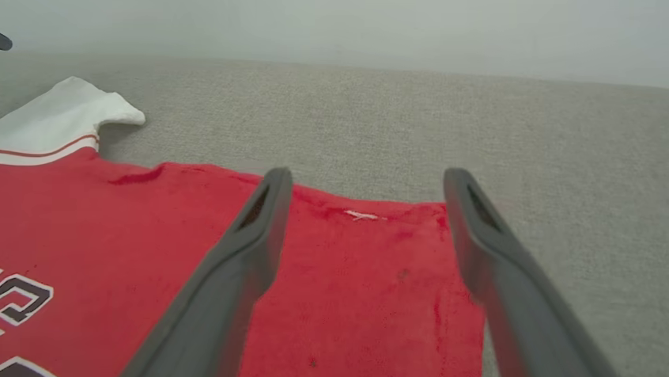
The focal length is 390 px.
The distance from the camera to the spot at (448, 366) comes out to 17.7 cm.
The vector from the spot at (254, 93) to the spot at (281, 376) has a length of 25.4 cm.
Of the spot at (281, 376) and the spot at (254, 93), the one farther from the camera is the spot at (254, 93).
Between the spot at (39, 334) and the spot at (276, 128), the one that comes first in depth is the spot at (39, 334).
